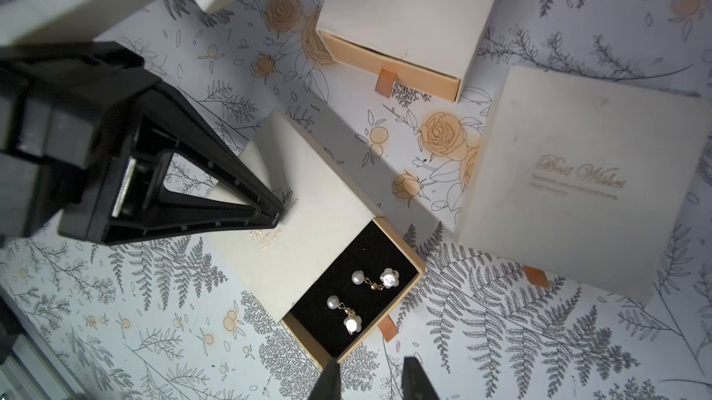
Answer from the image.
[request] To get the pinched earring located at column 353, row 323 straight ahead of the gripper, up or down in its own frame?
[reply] It's down.
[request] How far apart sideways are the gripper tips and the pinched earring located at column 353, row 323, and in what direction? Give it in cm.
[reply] My estimate is 1.1 centimeters to the left.
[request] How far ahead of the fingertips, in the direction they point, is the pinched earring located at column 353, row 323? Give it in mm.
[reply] 62 millimeters or so.
